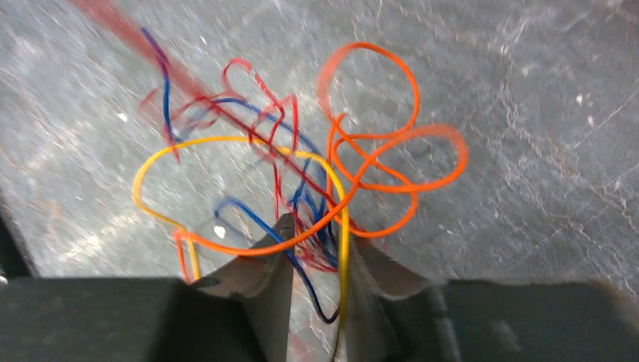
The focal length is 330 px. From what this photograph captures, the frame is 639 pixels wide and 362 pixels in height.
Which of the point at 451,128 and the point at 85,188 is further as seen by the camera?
the point at 85,188

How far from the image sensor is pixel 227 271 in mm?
83

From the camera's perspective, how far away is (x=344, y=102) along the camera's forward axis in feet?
0.562

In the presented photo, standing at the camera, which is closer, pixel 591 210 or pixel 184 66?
pixel 591 210

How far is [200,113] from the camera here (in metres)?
0.194

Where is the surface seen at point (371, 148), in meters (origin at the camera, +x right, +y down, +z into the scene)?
(0.028, -0.017, 0.169)

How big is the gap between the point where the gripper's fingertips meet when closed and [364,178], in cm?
3.8

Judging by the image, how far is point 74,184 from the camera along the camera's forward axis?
0.732 ft

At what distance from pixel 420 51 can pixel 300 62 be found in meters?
0.063

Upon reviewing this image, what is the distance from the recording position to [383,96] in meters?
0.166

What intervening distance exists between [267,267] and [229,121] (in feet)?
0.410

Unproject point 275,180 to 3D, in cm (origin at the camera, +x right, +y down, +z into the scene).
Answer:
(-2.4, 0.0, 18.4)

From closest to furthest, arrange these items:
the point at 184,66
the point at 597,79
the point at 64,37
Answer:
the point at 597,79 < the point at 184,66 < the point at 64,37

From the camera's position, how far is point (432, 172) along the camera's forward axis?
0.531 feet

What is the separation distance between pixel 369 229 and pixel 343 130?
5.4 cm

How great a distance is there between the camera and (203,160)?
0.195m

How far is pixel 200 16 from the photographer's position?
0.190 m

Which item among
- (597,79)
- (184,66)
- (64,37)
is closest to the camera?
(597,79)

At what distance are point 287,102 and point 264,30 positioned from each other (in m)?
0.043

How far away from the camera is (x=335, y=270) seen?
0.580 ft

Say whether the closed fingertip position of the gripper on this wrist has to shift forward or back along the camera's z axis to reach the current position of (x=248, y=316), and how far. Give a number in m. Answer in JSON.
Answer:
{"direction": "back", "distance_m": 0.094}

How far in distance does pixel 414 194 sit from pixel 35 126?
26.2cm

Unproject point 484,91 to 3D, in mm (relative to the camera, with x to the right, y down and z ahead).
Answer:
(79, -43, 154)

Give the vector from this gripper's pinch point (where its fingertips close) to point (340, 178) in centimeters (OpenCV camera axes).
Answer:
(1.4, -1.9, 2.4)

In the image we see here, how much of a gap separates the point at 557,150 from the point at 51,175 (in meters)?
0.309

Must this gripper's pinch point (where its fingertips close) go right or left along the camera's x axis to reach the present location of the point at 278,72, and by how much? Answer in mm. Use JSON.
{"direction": "left", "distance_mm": 20}

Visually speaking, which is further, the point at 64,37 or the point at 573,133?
the point at 64,37
